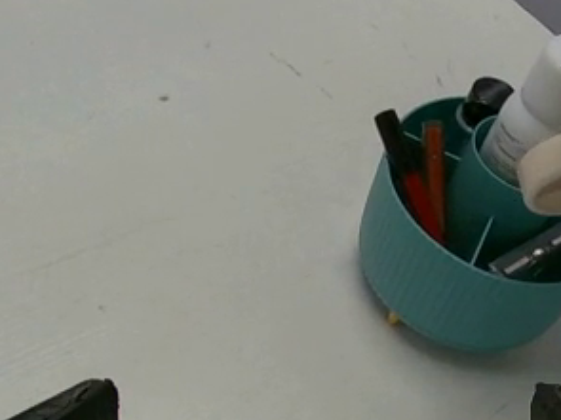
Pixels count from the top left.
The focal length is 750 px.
[request] Depth of point 487,33 from the viewer?
[reply] Around 70.6cm.
[request] How far do you reckon the flat dark palette located at 537,251 is from the white bottle located at 552,84?
[reply] Around 9.2cm.
[request] Distance from camera to the tub located at 476,280: does it exceed 27cm? (yes/no)
[reply] Yes.
[request] Please report the distance between the lens and point 54,244.
[reply] Around 47.0cm.
[request] Estimate the camera's range to the flat dark palette located at 537,251.
[reply] Around 40.4cm.
[request] Measure point 54,244 to point 331,403, straight line.
[reply] Around 19.5cm.
